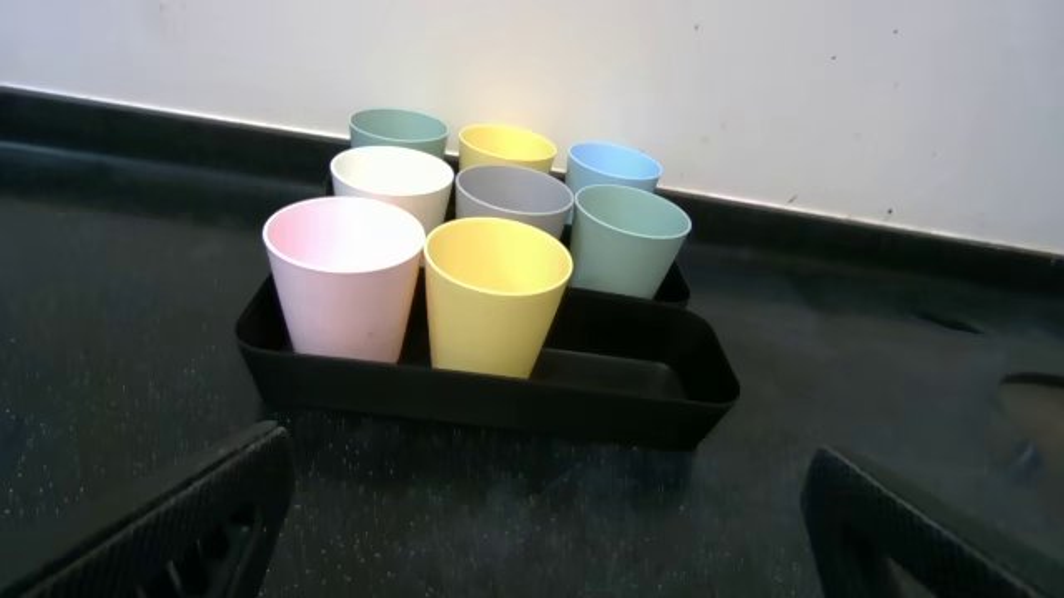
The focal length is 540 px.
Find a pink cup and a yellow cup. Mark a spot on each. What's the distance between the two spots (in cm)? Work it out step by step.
Pink cup: at (344, 241), depth ≈ 29.2 cm
Yellow cup: at (496, 263), depth ≈ 30.4 cm
Gap across the image ≈ 8.2 cm
Depth gap = 30.4 - 29.2 = 1.2 cm
Distance = √(gap across the image² + depth gap²) = √(8.2² + 1.2²) = 8.3 cm
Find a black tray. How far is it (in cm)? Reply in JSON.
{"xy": [622, 359], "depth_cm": 35.3}
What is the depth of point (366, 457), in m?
0.264
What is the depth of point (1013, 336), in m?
0.488
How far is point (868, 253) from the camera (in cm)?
52.9
